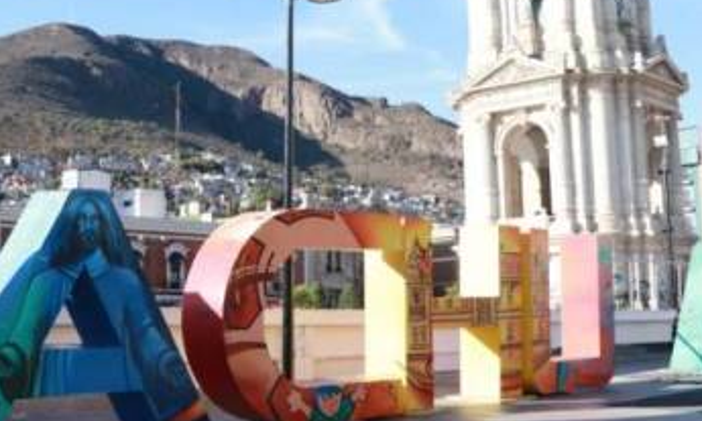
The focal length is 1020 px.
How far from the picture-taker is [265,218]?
42.6 ft

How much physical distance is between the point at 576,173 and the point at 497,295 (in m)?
31.4

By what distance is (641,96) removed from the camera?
4819 centimetres

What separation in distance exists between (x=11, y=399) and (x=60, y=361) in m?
0.67

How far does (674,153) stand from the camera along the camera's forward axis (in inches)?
2025

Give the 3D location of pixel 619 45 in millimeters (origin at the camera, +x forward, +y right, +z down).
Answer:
(48052, 12308, -7625)

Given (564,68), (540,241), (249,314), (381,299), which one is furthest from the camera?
(564,68)

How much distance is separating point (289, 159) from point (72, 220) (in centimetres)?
446

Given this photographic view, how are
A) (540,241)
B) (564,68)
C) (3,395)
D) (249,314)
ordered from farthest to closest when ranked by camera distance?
1. (564,68)
2. (540,241)
3. (249,314)
4. (3,395)

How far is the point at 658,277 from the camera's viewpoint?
47.1 meters

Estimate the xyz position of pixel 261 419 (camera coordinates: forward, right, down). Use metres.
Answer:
(12.65, -1.11, 2.59)

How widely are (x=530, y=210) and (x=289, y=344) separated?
37.3 metres

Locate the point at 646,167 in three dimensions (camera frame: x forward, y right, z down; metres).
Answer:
(49.00, 13.65, -2.03)

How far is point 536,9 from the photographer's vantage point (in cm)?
4981

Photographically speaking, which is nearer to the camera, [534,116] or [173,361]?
[173,361]

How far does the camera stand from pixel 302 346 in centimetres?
1772

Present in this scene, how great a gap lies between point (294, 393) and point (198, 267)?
1.96 m

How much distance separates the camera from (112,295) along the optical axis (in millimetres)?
10961

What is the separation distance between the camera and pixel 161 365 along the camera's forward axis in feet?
36.5

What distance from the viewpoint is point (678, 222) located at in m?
50.1

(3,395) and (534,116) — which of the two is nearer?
(3,395)

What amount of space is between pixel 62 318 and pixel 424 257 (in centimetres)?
553

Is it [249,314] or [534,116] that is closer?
[249,314]
